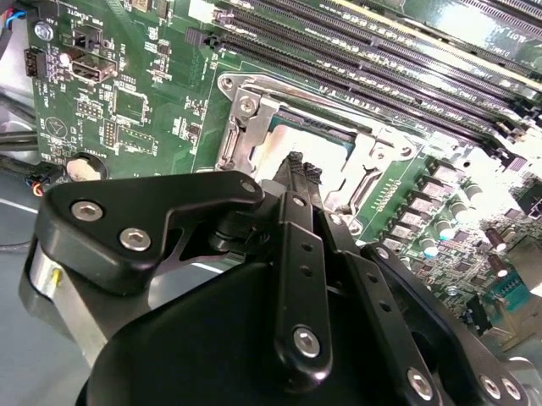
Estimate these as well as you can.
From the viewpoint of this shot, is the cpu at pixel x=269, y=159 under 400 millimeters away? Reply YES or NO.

YES

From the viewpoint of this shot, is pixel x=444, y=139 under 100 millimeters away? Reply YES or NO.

NO

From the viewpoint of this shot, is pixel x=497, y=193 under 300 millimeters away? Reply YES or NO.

YES

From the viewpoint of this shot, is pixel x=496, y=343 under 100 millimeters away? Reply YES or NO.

NO

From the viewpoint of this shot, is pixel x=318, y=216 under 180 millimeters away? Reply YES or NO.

YES

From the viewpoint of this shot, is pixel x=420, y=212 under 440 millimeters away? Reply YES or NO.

YES

